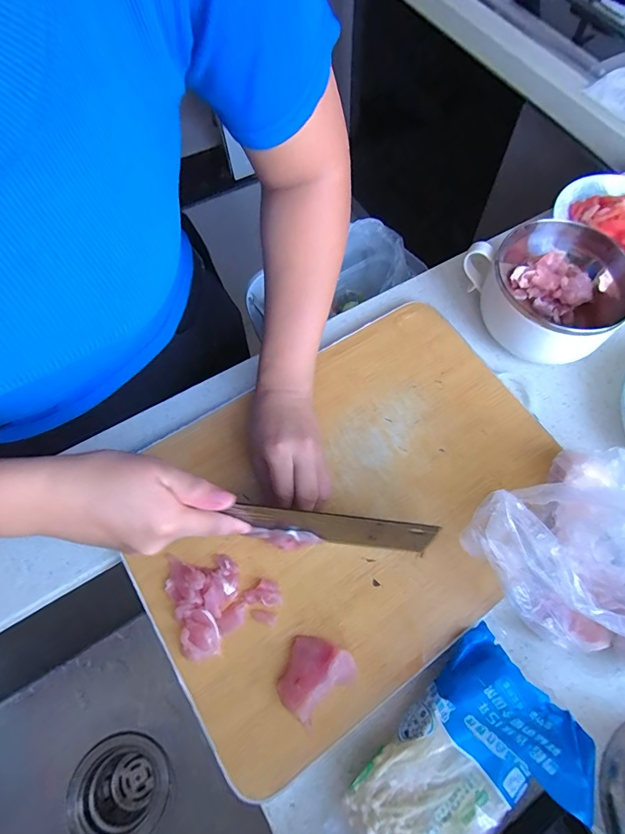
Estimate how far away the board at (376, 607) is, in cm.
39.1
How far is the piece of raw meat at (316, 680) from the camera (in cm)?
32.5
